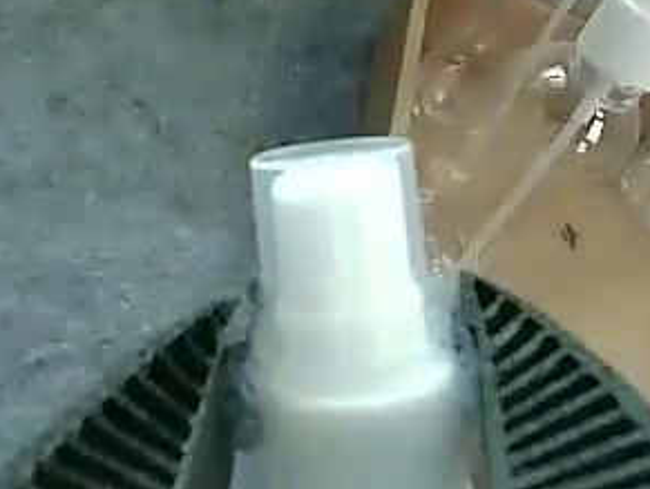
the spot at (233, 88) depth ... 31.9 centimetres
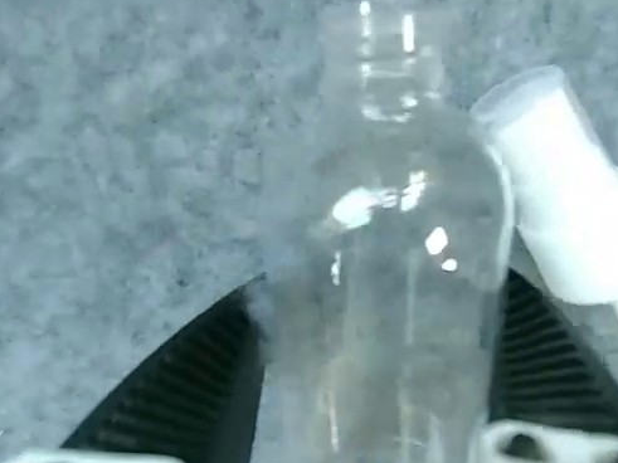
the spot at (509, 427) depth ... 8.1 centimetres
